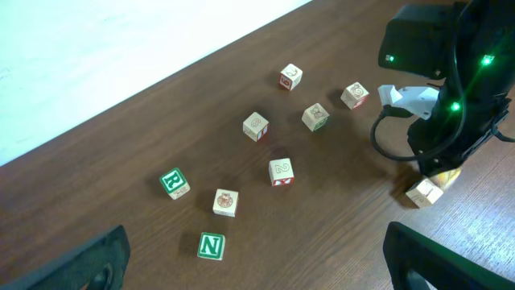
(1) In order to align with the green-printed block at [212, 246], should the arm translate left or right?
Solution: left
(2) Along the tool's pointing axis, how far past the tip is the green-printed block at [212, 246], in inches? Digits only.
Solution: 6.8
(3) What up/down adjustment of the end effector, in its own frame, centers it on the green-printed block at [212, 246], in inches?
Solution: down 7.5
